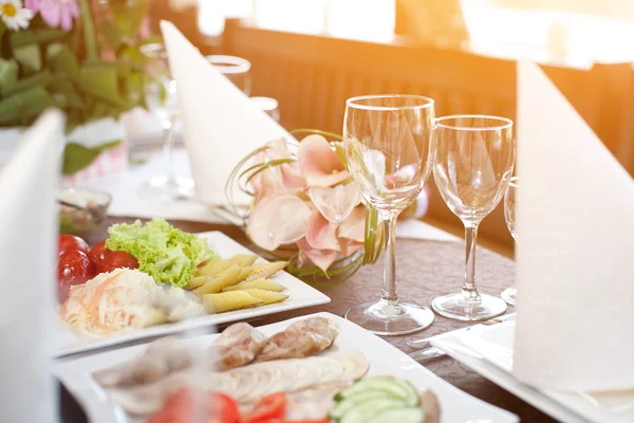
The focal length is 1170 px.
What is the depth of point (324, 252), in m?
1.07
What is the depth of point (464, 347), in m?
0.89
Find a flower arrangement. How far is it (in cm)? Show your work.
Pixel: (308, 207)
Edges: (257, 149), (359, 268)
Span in the image = sqrt((359 - 257)^2 + (268 - 149)^2) = 157 px
Real span ≈ 14.6 cm
Depth = focal length * real span / span in the image = 1170 * 14.6 / 157 = 108.8 cm
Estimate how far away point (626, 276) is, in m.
0.81
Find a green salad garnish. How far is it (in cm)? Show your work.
Pixel: (161, 250)
Edges: (108, 232), (217, 256)
Span in the image = sqrt((217 - 108)^2 + (256 - 232)^2) = 112 px
Real span ≈ 10.0 cm
Depth = focal length * real span / span in the image = 1170 * 10.0 / 112 = 104.5 cm
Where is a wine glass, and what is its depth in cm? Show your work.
Pixel: (390, 188)
Edges: (388, 95), (392, 334)
Span in the image = sqrt((392 - 388)^2 + (334 - 95)^2) = 239 px
Real span ≈ 19.5 cm
Depth = focal length * real span / span in the image = 1170 * 19.5 / 239 = 95.5 cm
